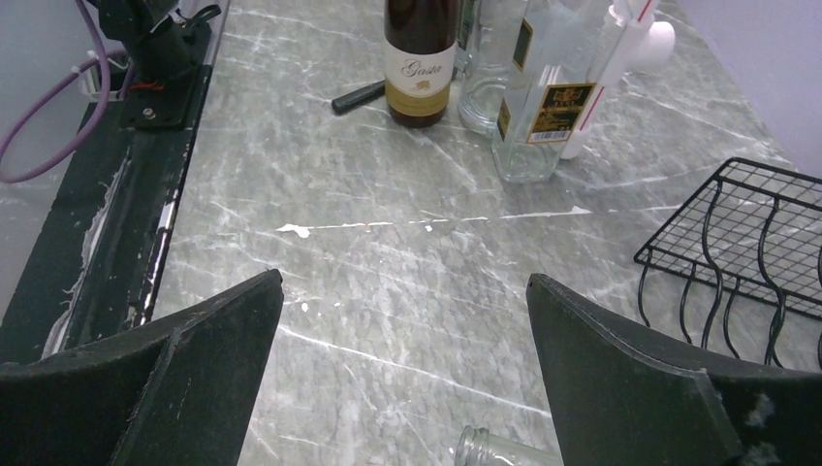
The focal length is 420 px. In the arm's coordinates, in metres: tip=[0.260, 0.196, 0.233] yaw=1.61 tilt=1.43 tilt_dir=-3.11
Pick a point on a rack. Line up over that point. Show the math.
Rack: pixel (738, 242)
Going straight down, the gripper lands at: (397, 402)
Offset right in the image ≈ 0.355 m
Offset up in the image ≈ 0.160 m
Image right, in the arm's axes = (cos(yaw), sin(yaw)) = (cos(1.61), sin(1.61)) = (-0.039, 0.999)
Image up, in the arm's axes = (-sin(yaw), cos(yaw)) = (-0.999, -0.039)
Move = offset right · image right + offset up · image up = 0.355 · (-0.039, 0.999) + 0.160 · (-0.999, -0.039) = (-0.174, 0.348) m
New position = tip + move = (0.260, 0.196) + (-0.174, 0.348) = (0.086, 0.544) m
Length of the move = √((-0.174)² + 0.348²) = 0.389 m
Lined up before moving (within 0.02 m)? 0.389 ≥ 0.02, so no
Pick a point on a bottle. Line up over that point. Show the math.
Bottle: pixel (421, 19)
Going straight down, the gripper lands at: (397, 402)
Offset right in the image ≈ 0.012 m
Offset up in the image ≈ 0.310 m
Image right, in the arm's axes = (cos(yaw), sin(yaw)) = (cos(1.61), sin(1.61)) = (-0.039, 0.999)
Image up, in the arm's axes = (-sin(yaw), cos(yaw)) = (-0.999, -0.039)
Move = offset right · image right + offset up · image up = 0.012 · (-0.039, 0.999) + 0.310 · (-0.999, -0.039) = (-0.310, 0.000) m
New position = tip + move = (0.260, 0.196) + (-0.310, 0.000) = (-0.050, 0.196) m
Length of the move = √((-0.310)² + 0.000²) = 0.310 m
Lined up before moving (within 0.02 m)? 0.310 ≥ 0.02, so no
